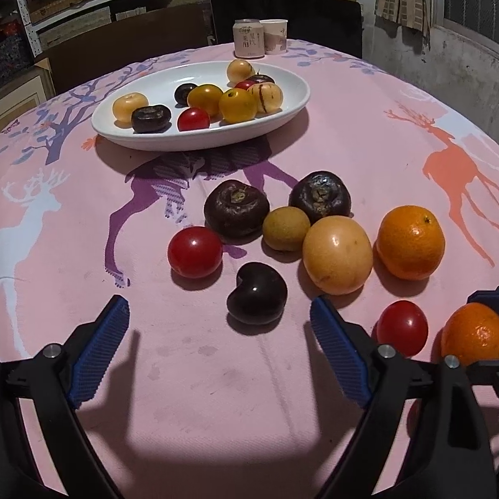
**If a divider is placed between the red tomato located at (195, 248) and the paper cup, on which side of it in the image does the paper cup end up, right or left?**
Right

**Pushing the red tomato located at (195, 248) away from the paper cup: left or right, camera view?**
Left

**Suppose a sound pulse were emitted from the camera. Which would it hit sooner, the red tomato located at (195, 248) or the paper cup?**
The red tomato

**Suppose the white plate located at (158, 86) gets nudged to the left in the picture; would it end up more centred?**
No

